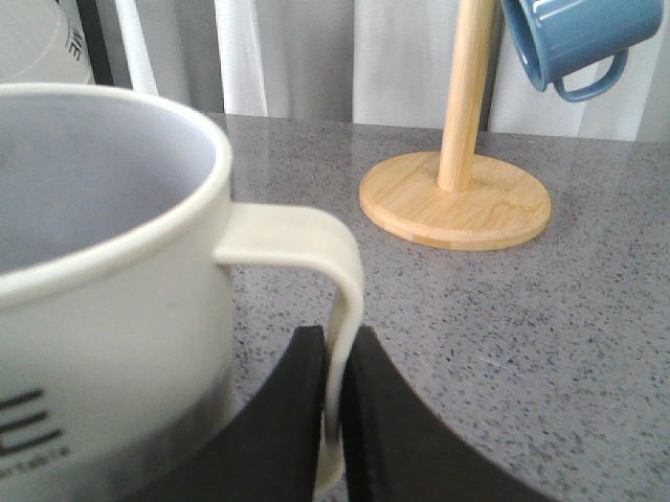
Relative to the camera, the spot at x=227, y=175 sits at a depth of 0.08 metres.
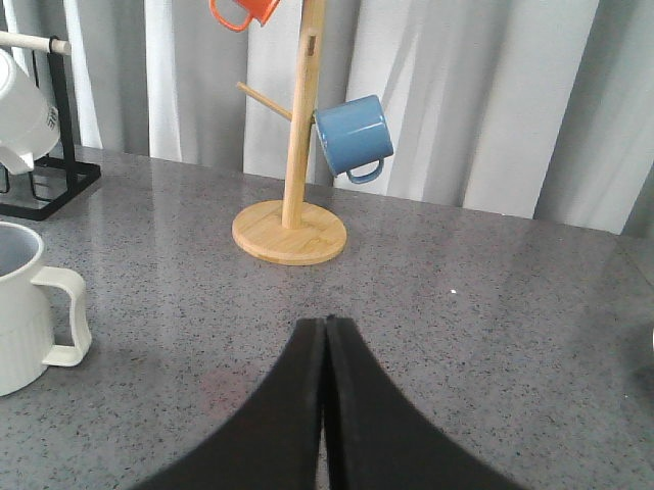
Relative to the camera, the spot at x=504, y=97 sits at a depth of 0.62 metres.
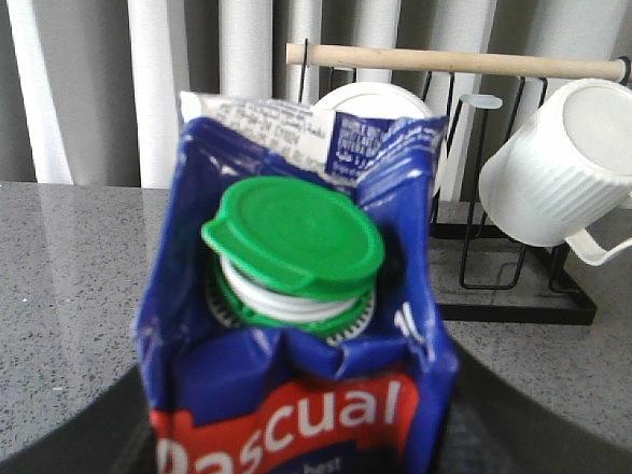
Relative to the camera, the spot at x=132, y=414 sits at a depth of 0.08 metres.
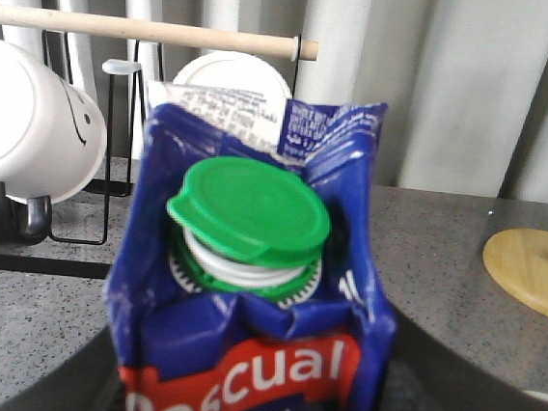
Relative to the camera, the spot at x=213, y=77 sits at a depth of 0.28 metres.
